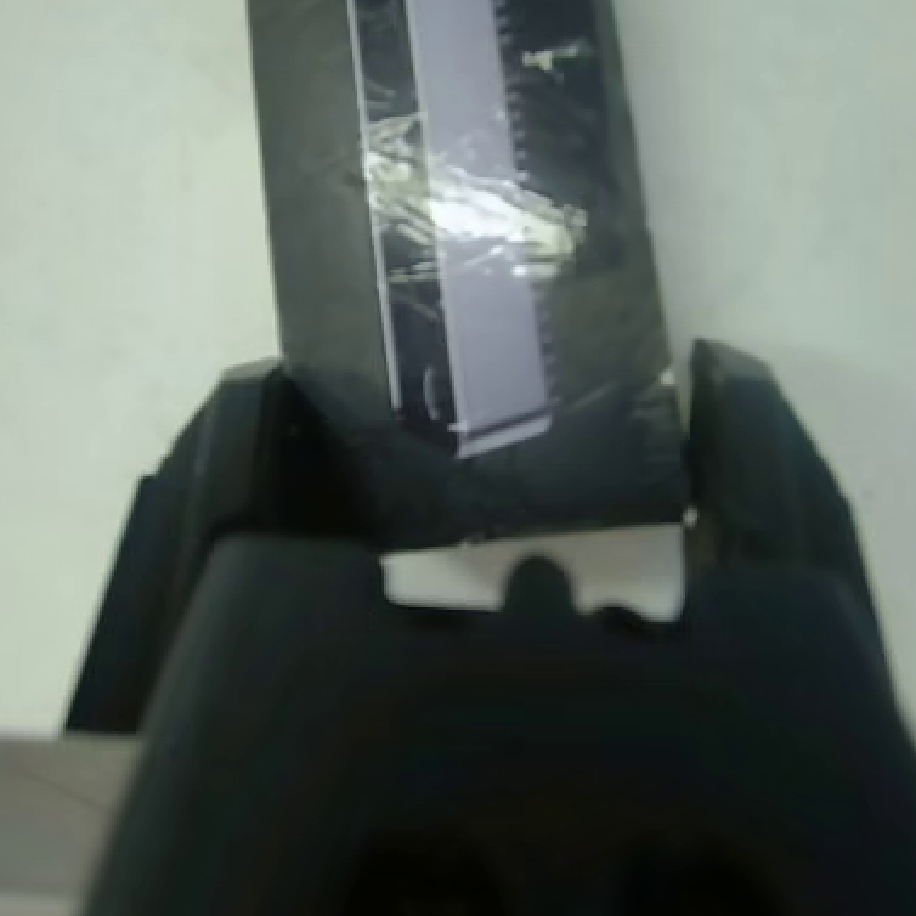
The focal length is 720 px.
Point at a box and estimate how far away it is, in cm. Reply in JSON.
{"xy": [462, 261], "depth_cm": 9.6}
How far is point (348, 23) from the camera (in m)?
0.102
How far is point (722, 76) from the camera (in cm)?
13.2
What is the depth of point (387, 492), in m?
0.095
